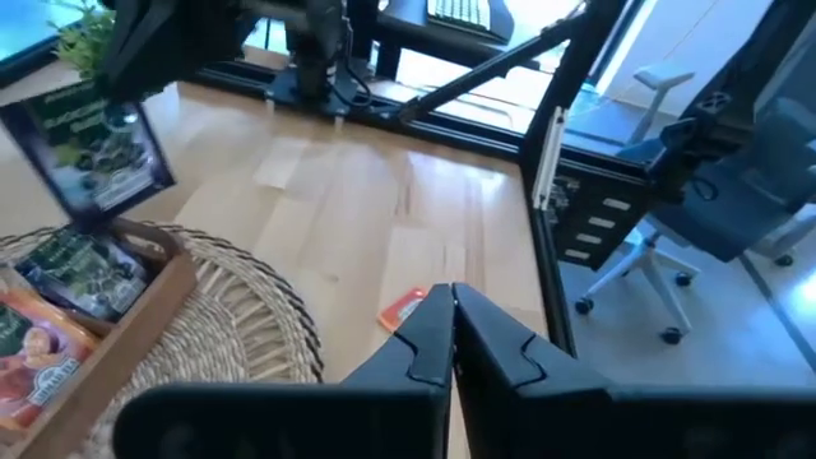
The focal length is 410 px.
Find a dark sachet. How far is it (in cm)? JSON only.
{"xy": [83, 273], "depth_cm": 31.3}
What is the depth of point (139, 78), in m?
0.227
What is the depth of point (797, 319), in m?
1.753
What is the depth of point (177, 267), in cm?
34.8
